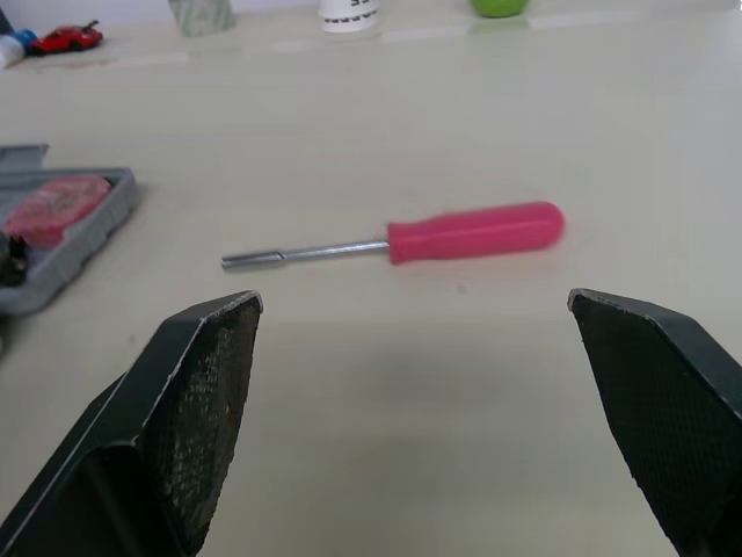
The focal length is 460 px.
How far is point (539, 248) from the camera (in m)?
0.22
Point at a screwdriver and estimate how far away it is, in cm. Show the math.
Position in the image: (526, 226)
Edge pixels: (223, 266), (563, 222)
Span in the image = √((563 - 223)² + (266 - 222)²) = 343 px
Actual span ≈ 17.3 cm
Distance = focal length · actual span / span in the image = 460 · 17.3 / 343 = 23.2 cm
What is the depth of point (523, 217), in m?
0.21
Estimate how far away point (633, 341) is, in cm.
7.7
